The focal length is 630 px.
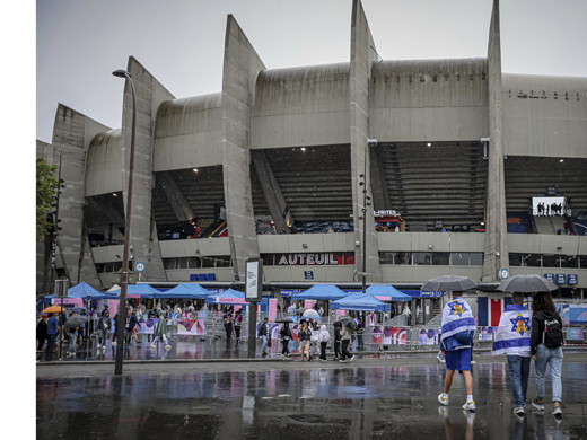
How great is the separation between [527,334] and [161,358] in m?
15.3

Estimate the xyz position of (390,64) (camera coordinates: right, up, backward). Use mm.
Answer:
(6935, 11199, -45257)

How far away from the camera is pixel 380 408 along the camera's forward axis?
8925 mm

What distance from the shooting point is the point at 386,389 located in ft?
38.2

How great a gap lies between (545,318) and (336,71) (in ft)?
126

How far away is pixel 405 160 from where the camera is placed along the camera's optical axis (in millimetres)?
45560

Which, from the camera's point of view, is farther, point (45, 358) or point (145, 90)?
point (145, 90)

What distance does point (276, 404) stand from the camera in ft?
31.6

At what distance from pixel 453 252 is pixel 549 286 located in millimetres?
33450

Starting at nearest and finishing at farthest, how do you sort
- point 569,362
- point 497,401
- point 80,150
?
point 497,401 → point 569,362 → point 80,150

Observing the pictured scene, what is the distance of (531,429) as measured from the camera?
7156mm

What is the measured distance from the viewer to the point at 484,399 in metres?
10.0

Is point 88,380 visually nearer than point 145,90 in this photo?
Yes

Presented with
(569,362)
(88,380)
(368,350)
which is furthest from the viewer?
(368,350)

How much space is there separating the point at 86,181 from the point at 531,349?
5147 cm

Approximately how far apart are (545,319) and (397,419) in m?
2.62

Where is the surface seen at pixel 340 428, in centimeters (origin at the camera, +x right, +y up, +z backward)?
(55, -243, -738)

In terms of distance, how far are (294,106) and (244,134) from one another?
13.2 ft

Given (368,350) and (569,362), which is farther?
(368,350)

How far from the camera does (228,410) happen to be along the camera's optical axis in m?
9.05

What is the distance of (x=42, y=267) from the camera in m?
55.5

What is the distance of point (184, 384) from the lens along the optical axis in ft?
43.3

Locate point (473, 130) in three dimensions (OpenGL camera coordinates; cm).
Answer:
(1229, 616, -4239)
